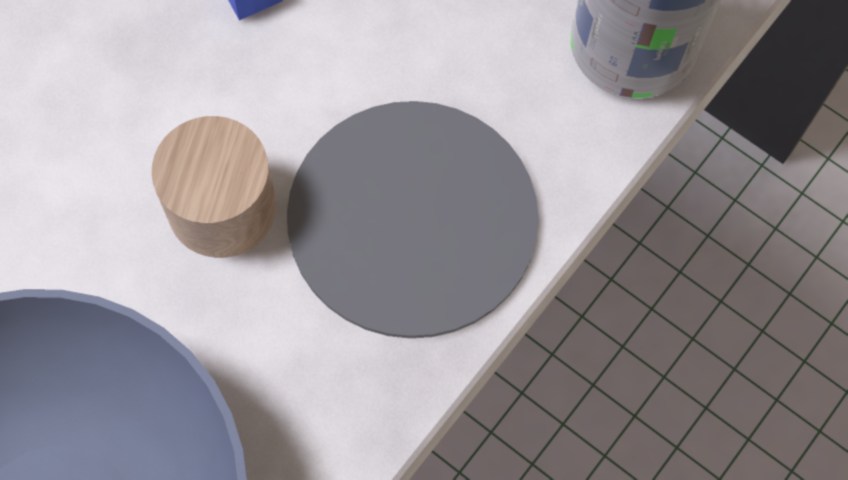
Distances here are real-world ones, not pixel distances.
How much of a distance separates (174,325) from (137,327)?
0.05 m

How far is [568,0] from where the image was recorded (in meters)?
0.60

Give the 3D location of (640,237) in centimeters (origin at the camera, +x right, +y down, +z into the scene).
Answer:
(22.6, -0.3, 148.3)

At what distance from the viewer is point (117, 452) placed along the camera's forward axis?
1.729 ft

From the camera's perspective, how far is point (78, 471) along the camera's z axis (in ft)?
1.72

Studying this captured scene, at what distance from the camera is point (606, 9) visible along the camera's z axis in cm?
53.1

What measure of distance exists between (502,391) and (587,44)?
88.8 centimetres

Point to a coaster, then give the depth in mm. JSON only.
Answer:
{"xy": [412, 219], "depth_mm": 562}

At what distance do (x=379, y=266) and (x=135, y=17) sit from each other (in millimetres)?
152

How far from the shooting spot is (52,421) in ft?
1.74

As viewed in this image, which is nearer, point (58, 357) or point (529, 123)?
point (58, 357)

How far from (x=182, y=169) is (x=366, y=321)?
9.1 centimetres

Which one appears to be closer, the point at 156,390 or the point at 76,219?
the point at 156,390

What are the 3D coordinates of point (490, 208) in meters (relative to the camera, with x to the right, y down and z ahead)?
(0.026, -0.013, 0.564)

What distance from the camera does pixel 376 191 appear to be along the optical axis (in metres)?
0.57

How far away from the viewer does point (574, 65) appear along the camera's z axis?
59.1cm

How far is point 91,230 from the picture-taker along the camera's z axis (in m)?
0.56

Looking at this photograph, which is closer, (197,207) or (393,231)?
(197,207)
